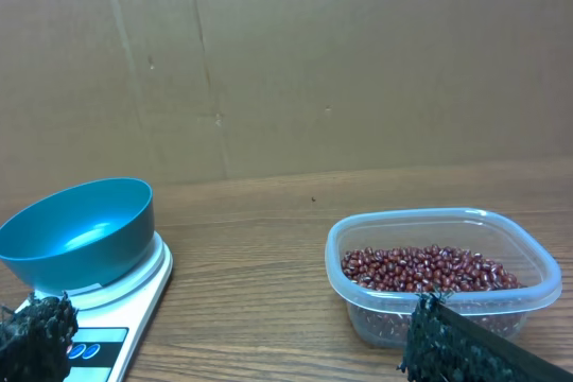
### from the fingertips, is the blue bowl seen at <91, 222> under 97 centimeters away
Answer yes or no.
yes

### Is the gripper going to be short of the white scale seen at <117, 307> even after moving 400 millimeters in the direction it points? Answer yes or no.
no

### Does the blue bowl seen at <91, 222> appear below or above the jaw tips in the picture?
In the picture, the blue bowl seen at <91, 222> is above the jaw tips.

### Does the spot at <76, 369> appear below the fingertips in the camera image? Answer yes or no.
Yes.

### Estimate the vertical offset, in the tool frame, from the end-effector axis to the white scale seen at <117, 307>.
It's 7.1 inches down in the gripper's frame.

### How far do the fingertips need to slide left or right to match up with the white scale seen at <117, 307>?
5.1 inches left or so.

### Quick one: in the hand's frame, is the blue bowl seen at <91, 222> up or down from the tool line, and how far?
Go 6.0 inches down.

